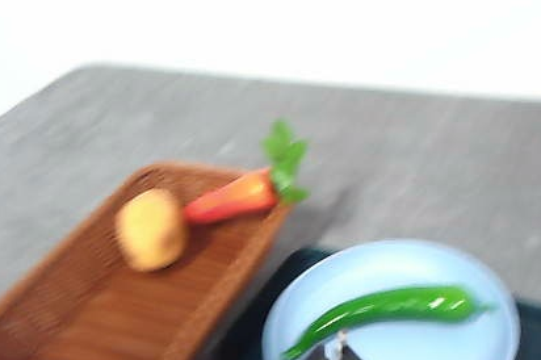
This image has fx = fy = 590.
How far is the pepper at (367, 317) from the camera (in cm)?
48.1
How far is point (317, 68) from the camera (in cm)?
85.0
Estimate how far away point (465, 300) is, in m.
0.48
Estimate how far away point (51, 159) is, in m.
0.81
